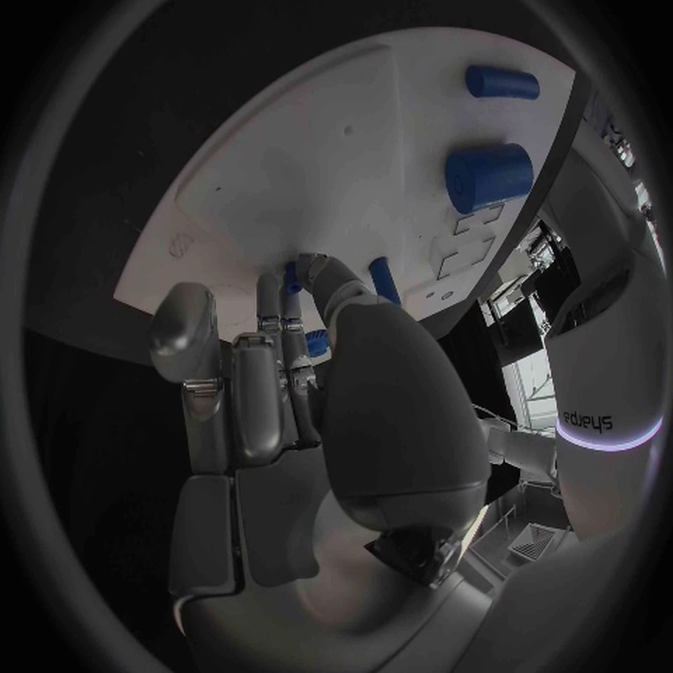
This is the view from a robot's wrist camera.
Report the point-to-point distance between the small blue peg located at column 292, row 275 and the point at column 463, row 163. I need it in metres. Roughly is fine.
0.12
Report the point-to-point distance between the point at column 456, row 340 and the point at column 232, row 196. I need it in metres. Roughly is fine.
1.58
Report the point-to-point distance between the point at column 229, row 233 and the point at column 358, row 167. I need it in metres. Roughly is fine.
0.07
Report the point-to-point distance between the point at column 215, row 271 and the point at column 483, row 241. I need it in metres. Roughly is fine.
0.24
